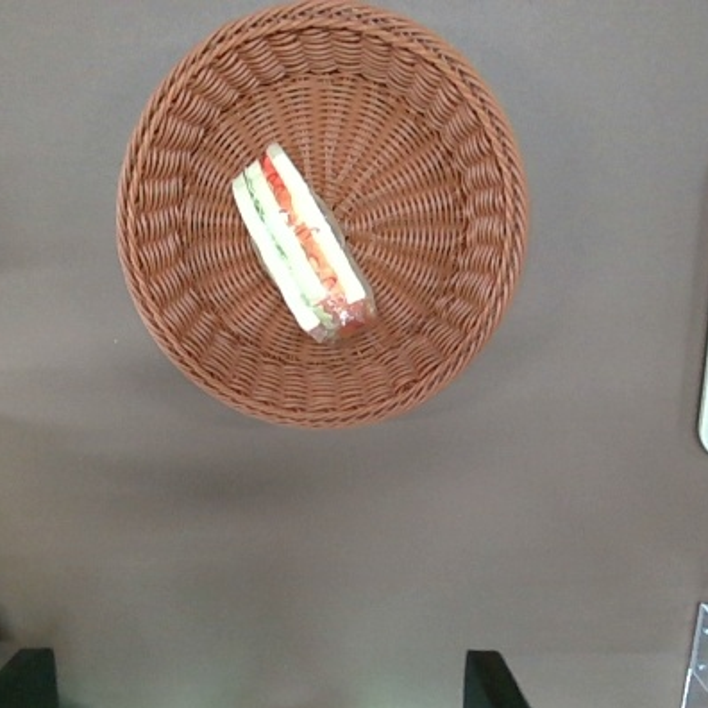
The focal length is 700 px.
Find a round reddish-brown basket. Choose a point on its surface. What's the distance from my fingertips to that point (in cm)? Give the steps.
Where the fingertips would meet: pixel (266, 660), depth ≈ 16.3 cm
Round reddish-brown basket: pixel (387, 120), depth ≈ 50.6 cm
Forward = object depth - fingertip depth = 50.6 - 16.3 = 34.3 cm
Right of the fingertips ≈ 6.3 cm
Down from the fingertips ≈ -28.5 cm
Distance = √(forward² + right² + down²) = √(34.3² + 6.3² + (-28.5)²) = 45.0 cm
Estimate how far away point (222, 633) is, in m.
0.681
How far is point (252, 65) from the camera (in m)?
0.479
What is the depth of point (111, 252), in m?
0.556
